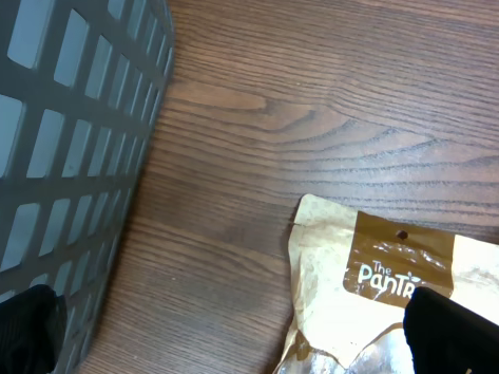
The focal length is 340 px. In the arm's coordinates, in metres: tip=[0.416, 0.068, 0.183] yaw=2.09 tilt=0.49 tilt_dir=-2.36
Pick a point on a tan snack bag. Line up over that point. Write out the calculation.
Tan snack bag: at (364, 257)
Spot straight below the gripper: (254, 230)
Gap right in the image ≈ 0.079 m
Gap up in the image ≈ -0.014 m
Image right, in the arm's axes = (cos(yaw), sin(yaw)) = (cos(2.09), sin(2.09)) = (-0.496, 0.868)
Image up, in the arm's axes = (-sin(yaw), cos(yaw)) = (-0.868, -0.496)
Move = gap right * image right + gap up * image up = 0.079 * (-0.496, 0.868) + (-0.014) * (-0.868, -0.496) = (-0.027, 0.076) m
Goal = tip + move = (0.416, 0.068) + (-0.027, 0.076) = (0.389, 0.144) m
Length of the move = sqrt((-0.027)^2 + 0.076^2) = 0.081 m
Lined up before the move (within 0.02 m)? 0.081 >= 0.02, so no
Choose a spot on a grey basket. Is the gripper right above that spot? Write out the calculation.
Grey basket: at (26, 74)
Spot straight below the gripper: (254, 230)
Gap right in the image ≈ -0.067 m
Gap up in the image ≈ 0.070 m
Image right, in the arm's axes = (cos(yaw), sin(yaw)) = (cos(2.09), sin(2.09)) = (-0.496, 0.868)
Image up, in the arm's axes = (-sin(yaw), cos(yaw)) = (-0.868, -0.496)
Move = gap right * image right + gap up * image up = -0.067 * (-0.496, 0.868) + 0.070 * (-0.868, -0.496) = (-0.028, -0.093) m
Goal = tip + move = (0.416, 0.068) + (-0.028, -0.093) = (0.388, -0.025) m
Length of the move = sqrt((-0.028)^2 + (-0.093)^2) = 0.097 m
Lined up (within 0.02 m)? 0.097 >= 0.02, so no
